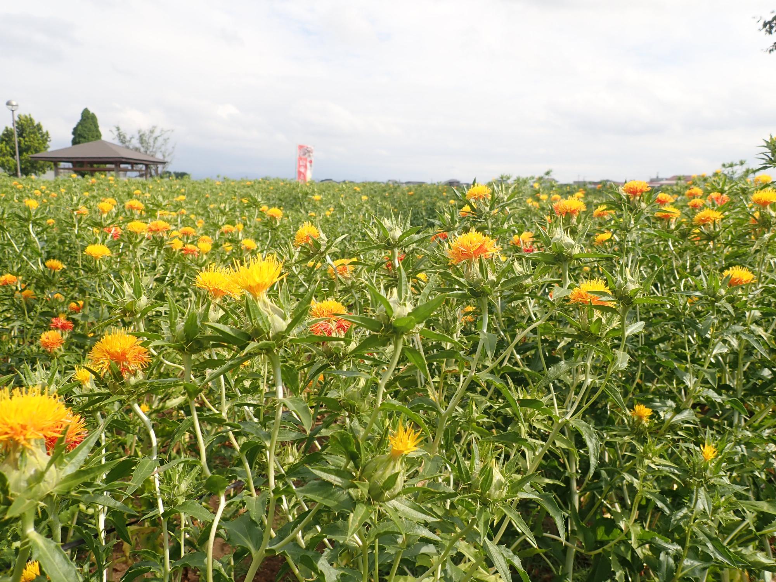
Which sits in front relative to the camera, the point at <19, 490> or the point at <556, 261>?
The point at <19, 490>.
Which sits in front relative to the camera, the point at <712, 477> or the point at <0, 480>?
The point at <0, 480>.
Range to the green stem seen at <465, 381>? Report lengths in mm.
559 millimeters.
